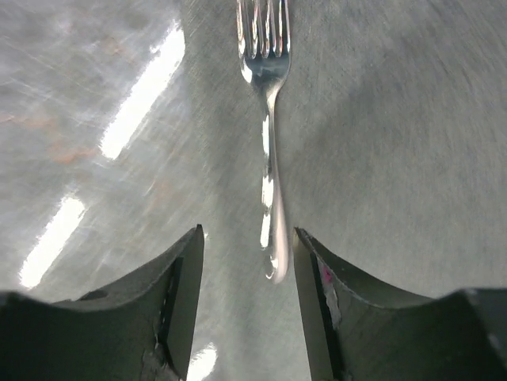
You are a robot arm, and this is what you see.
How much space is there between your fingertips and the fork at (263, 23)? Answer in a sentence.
Measured from the fingertips, the fork at (263, 23) is 11.0 centimetres away.
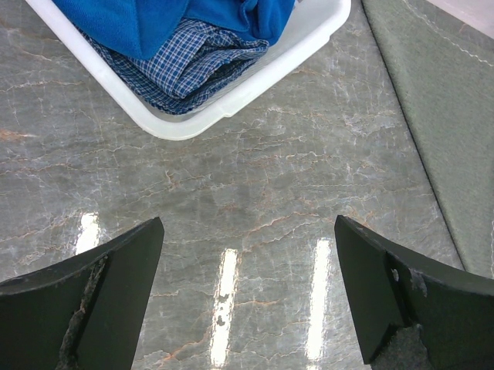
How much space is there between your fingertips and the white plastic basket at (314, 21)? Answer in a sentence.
Measured from the fingertips, the white plastic basket at (314, 21) is 26.9 centimetres away.
